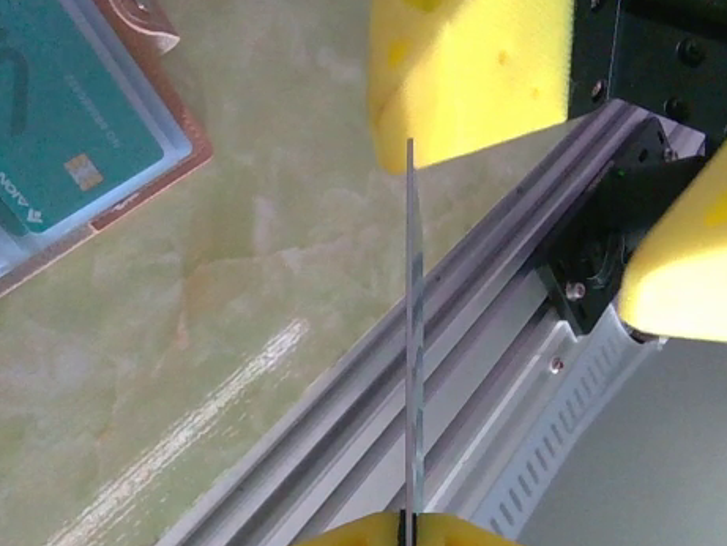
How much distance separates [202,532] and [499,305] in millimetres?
207

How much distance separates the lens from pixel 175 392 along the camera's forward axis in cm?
24.2

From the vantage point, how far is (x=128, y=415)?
23.0 cm

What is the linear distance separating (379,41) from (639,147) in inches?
16.14

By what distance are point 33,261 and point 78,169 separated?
3.4 centimetres

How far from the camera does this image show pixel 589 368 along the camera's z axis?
0.41m

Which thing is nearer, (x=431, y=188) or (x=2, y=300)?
(x=2, y=300)

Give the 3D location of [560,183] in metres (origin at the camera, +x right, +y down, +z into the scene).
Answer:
(0.132, -0.059, 0.410)

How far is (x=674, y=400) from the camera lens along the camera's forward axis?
487mm

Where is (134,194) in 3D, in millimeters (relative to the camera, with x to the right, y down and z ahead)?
(-84, -29, 237)

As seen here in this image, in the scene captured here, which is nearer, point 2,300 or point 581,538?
point 2,300

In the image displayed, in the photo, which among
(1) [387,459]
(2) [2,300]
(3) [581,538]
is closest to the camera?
(2) [2,300]

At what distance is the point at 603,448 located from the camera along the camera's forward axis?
1.370ft

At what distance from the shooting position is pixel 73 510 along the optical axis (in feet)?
0.71

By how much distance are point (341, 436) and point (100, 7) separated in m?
0.20

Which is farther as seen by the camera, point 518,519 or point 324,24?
point 518,519

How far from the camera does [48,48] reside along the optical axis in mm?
217

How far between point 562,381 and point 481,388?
0.08 metres

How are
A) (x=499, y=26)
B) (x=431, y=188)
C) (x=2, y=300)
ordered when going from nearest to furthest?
1. (x=499, y=26)
2. (x=2, y=300)
3. (x=431, y=188)

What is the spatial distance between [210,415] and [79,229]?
86 mm

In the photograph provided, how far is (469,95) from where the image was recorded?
0.12 m

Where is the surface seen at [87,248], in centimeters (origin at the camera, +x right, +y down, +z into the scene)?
(-9.9, -0.8, 22.9)

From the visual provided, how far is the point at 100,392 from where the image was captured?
8.88 inches
